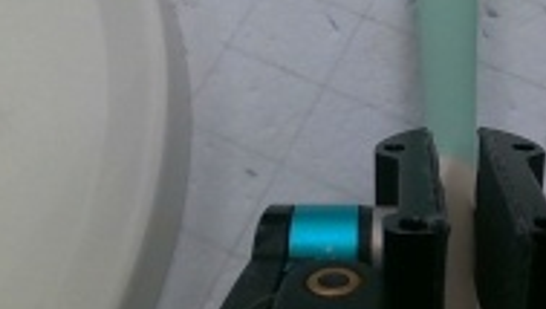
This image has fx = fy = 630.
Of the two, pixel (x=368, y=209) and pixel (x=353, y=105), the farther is pixel (x=353, y=105).
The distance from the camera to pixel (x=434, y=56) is 12.4cm.
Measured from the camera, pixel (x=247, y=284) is 7.9cm away.
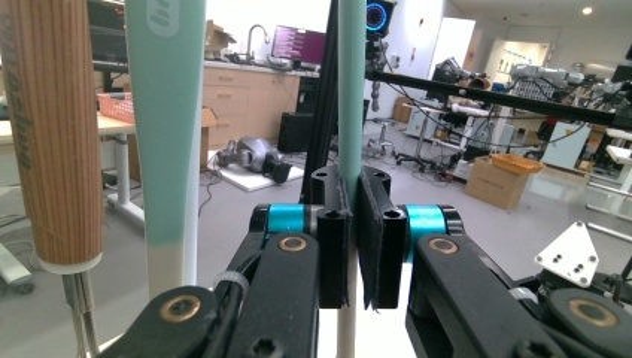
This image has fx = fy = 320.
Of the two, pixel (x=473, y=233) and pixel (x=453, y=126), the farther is pixel (x=453, y=126).
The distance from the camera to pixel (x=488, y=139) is 342.7cm.
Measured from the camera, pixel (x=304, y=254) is 6.7cm away.
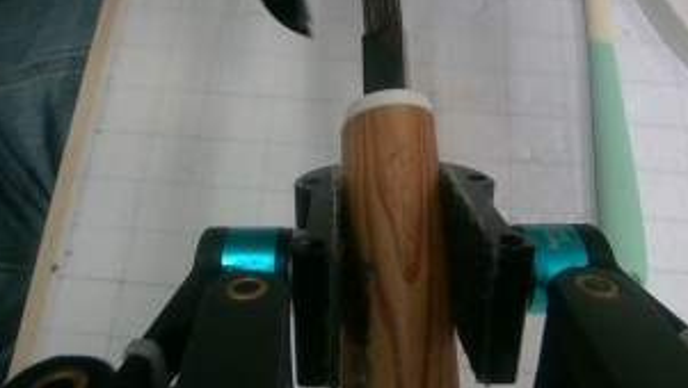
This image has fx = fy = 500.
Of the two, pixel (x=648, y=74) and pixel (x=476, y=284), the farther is pixel (x=648, y=74).
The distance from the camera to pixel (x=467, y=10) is 21.4cm.
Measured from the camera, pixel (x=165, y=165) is 19.3cm away.
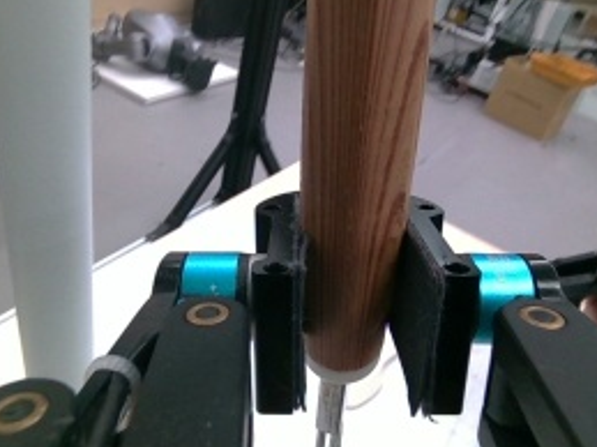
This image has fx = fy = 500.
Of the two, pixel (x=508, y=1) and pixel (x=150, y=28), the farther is pixel (x=508, y=1).
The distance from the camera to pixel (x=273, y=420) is 42.5cm.
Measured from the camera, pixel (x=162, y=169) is 183.9cm away.
